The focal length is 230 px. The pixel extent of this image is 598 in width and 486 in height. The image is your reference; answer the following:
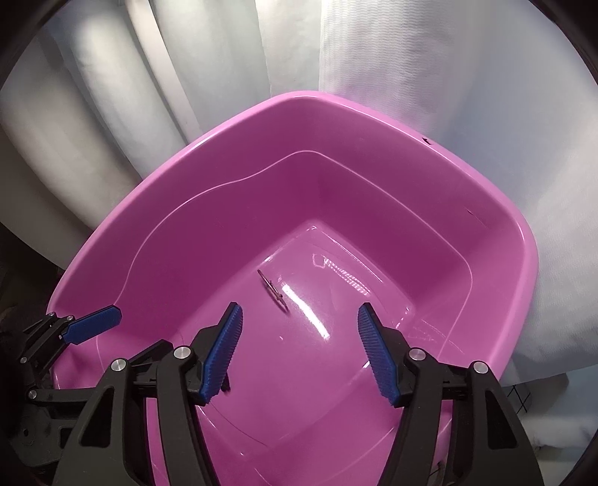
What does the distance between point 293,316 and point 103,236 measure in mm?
228

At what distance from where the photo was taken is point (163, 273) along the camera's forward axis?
8.55 inches

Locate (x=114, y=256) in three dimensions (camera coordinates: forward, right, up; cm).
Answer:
(16.1, -17.2, -0.1)

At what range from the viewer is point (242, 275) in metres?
0.307

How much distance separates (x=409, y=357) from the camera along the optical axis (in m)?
0.071

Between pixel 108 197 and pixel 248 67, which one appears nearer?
pixel 248 67

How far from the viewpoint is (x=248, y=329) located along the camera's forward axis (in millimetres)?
276

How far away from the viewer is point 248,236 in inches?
10.97

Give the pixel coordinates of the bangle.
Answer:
[272,289]

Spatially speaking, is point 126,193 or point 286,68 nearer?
point 286,68

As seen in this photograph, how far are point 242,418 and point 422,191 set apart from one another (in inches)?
12.15

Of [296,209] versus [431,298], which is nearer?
[431,298]

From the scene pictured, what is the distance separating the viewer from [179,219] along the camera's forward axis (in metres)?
0.198

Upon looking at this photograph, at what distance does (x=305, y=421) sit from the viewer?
0.219 metres

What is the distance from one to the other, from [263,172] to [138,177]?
326mm

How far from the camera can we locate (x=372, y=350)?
9.3cm

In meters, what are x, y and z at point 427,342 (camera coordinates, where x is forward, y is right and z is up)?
(0.158, 0.104, -0.071)

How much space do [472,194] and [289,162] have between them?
18.4cm
